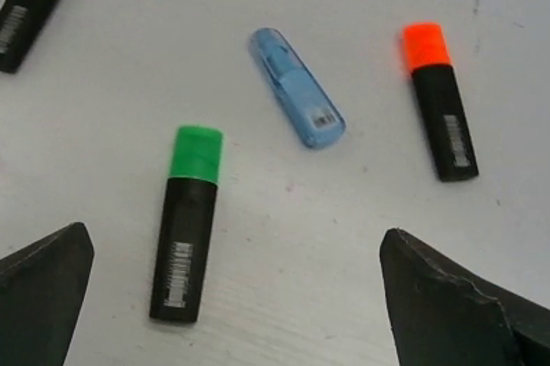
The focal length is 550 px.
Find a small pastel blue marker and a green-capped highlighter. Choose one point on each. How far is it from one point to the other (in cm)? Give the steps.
Small pastel blue marker: at (307, 106), depth ≈ 31.7 cm
Green-capped highlighter: at (190, 197), depth ≈ 28.5 cm
Offset across the image ≈ 8.2 cm
Depth offset = 31.7 - 28.5 = 3.2 cm
Total distance = sqrt(offset across the image^2 + depth offset^2) = sqrt(8.2^2 + 3.2^2) = 8.8 cm
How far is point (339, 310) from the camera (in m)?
0.286
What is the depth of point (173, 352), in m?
0.269
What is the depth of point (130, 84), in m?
0.325
